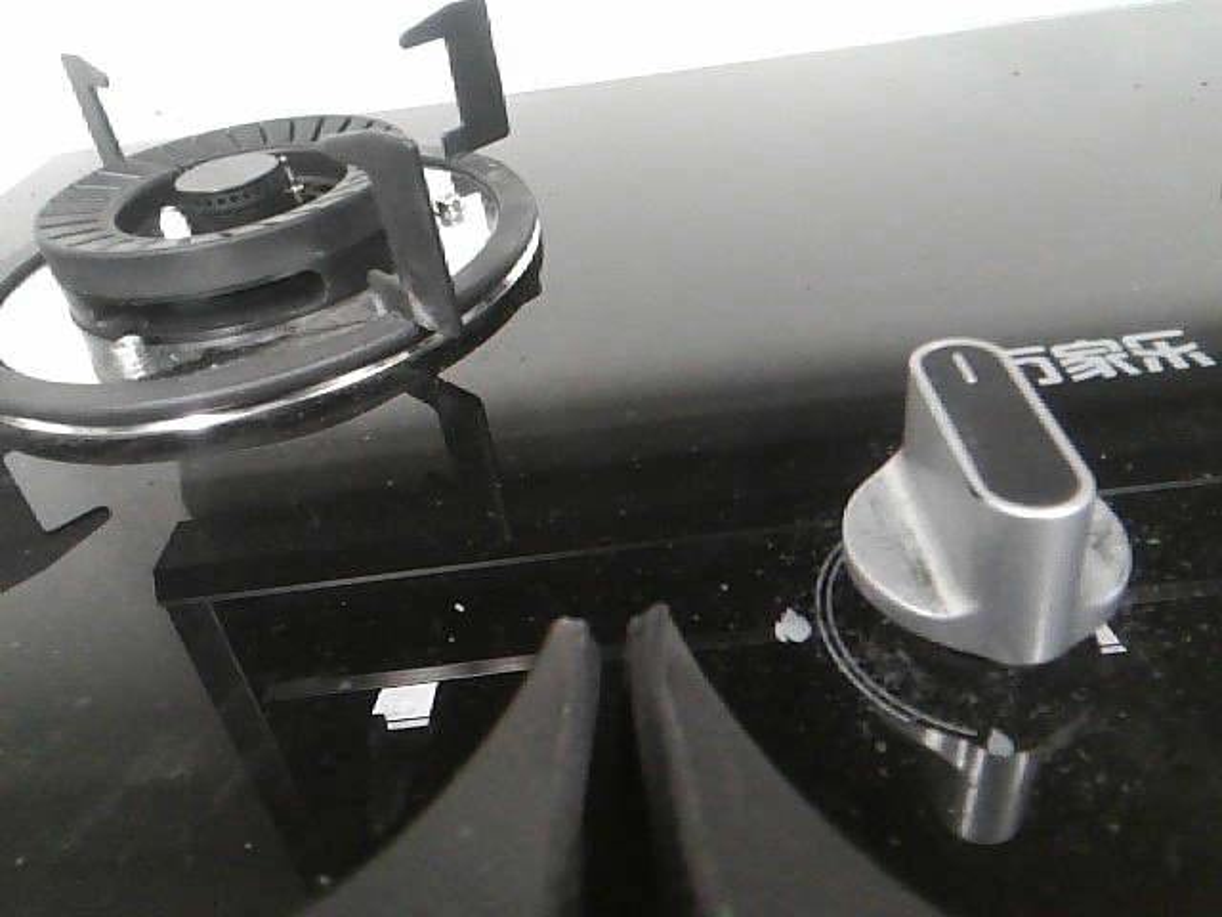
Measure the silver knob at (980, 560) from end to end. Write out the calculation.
Real size ≈ 3.8 cm
Edges: (945, 644), (1045, 408)
Apparent size = √((1045 − 945)² + (644 − 408)²) = 256 px
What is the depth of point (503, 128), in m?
0.36
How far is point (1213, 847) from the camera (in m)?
0.12
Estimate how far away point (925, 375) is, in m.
0.15
